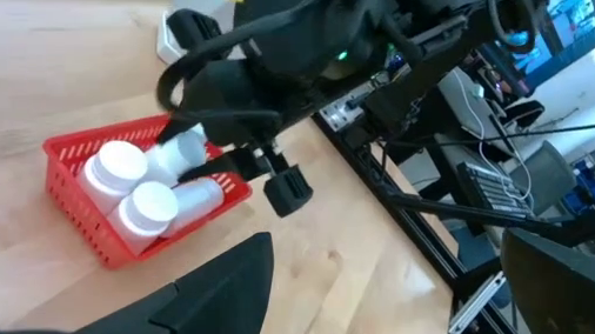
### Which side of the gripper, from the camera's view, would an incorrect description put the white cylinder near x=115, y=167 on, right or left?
right

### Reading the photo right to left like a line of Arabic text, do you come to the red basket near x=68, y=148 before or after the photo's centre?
after

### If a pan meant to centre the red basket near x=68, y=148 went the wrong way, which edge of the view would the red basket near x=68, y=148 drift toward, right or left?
left

